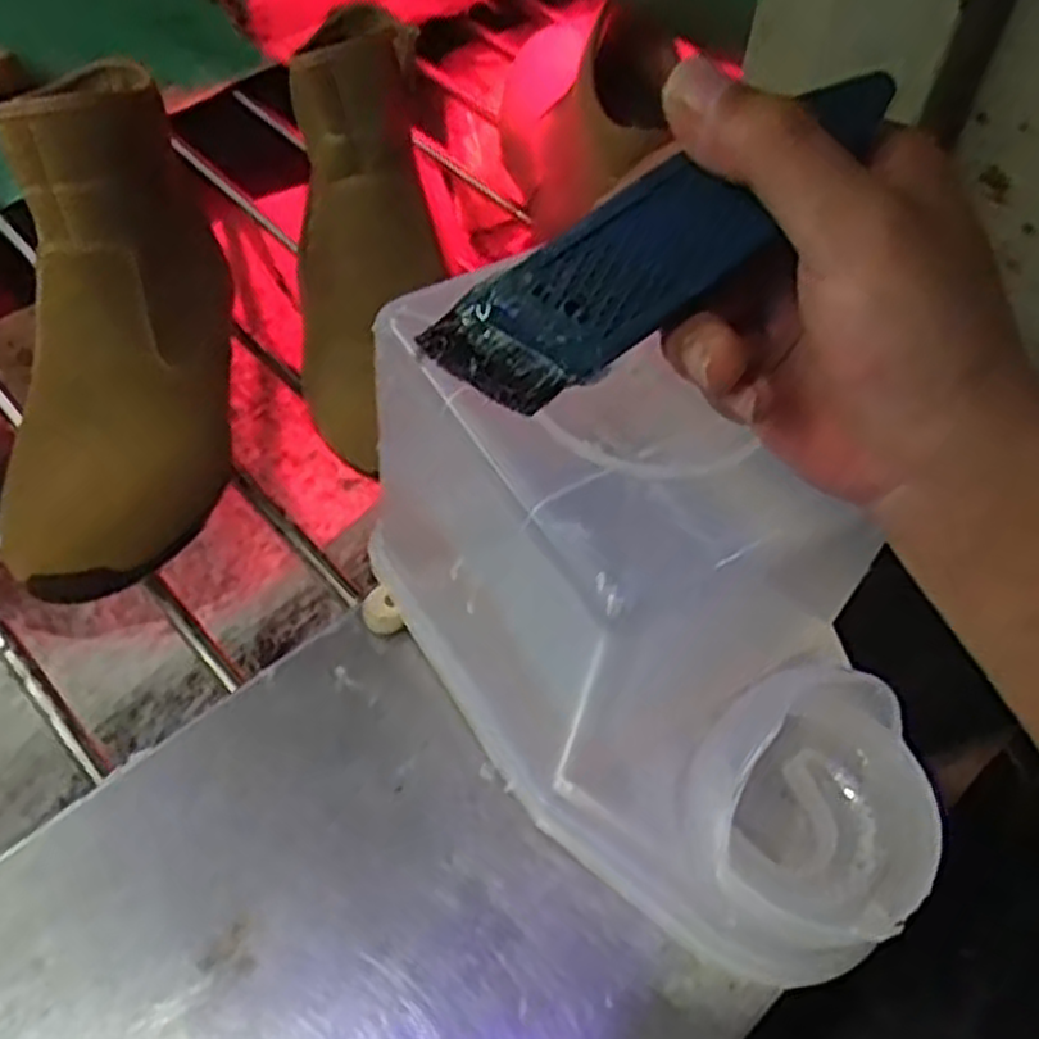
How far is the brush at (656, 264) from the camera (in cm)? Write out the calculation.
Edges: (449, 375), (894, 86)
Actual span parallel to the image plane ≈ 13.6 cm
Span in pixels = √((894 − 449)² + (375 − 86)²) = 531 px
Focal length ≈ 1000 px
Depth = focal length × actual span ÷ span in pixels = 1000 × 13.6 ÷ 531 = 25.6 cm
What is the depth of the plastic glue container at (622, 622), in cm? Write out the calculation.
Edges: (379, 393), (936, 875)
Actual span parallel to the image plane ≈ 26.8 cm
Span in pixels = √((936 − 379)² + (875 − 393)²) = 737 px
Depth = focal length × actual span ÷ span in pixels = 1000 × 26.8 ÷ 737 = 36.4 cm
